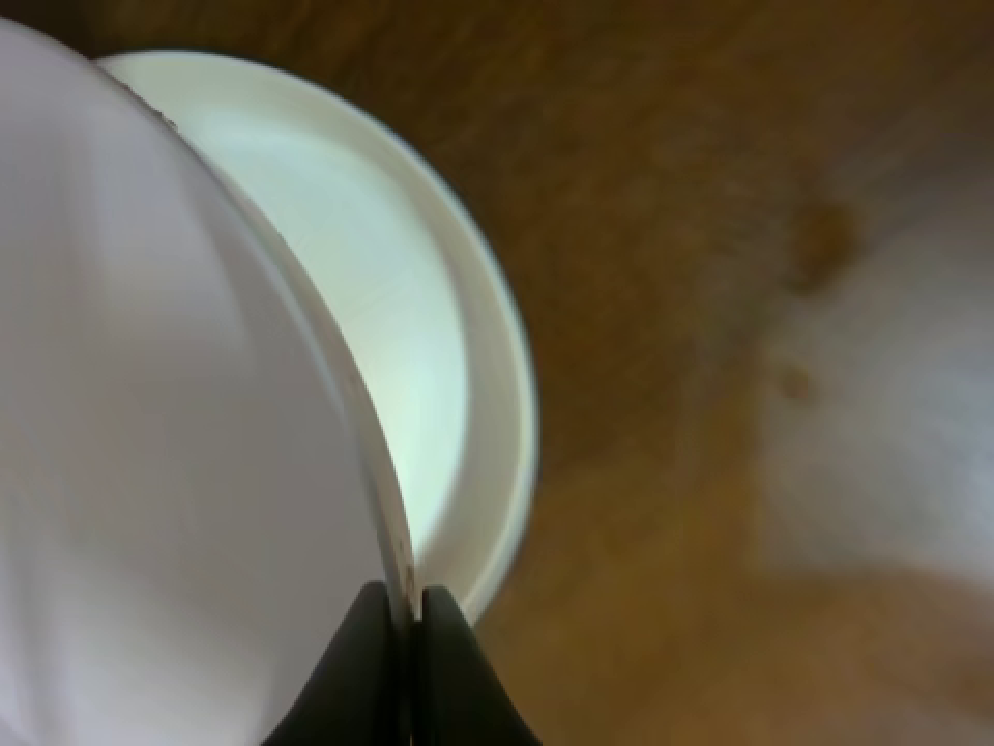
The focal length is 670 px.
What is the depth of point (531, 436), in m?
0.189
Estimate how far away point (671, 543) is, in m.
0.190
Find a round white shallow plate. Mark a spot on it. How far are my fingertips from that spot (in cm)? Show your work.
Where the fingertips would meet: at (402, 617), depth ≈ 9.5 cm
Round white shallow plate: at (361, 208), depth ≈ 18.4 cm
Ahead = object depth − fingertip depth = 18.4 − 9.5 = 8.9 cm
Right of the fingertips ≈ -1.1 cm
Down from the fingertips ≈ -7.9 cm
Straight-line distance = √(ahead² + right² + down²) = √(8.9² + (-1.1)² + (-7.9)²) = 12.0 cm
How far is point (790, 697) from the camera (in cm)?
19.2
